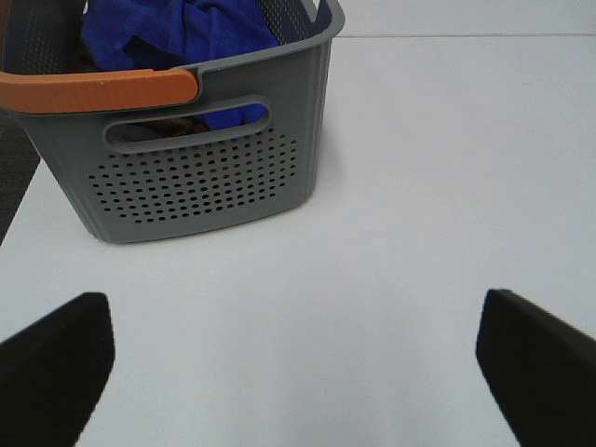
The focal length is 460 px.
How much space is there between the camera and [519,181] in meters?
0.50

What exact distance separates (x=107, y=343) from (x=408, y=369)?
11.72 inches

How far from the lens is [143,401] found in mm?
347

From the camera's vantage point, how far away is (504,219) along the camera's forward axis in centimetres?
46.4

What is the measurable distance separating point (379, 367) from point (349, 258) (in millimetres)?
104

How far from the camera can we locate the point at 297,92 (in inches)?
13.80

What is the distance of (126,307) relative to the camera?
399 millimetres

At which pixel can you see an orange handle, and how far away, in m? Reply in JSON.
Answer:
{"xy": [94, 88], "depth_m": 0.290}

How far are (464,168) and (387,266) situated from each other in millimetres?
166

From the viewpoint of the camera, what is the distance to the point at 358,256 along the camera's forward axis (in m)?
0.43

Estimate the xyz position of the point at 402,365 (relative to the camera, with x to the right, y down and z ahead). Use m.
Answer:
(0.084, 0.128, 0.366)

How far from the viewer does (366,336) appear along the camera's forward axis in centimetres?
38.2

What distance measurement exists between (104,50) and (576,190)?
0.52 metres

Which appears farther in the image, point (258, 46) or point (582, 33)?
point (582, 33)

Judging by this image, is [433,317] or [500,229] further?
[500,229]

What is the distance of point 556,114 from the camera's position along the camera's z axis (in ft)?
1.89

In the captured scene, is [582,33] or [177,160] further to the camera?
[582,33]

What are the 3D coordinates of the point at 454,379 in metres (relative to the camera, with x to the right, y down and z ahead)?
(0.123, 0.136, 0.358)
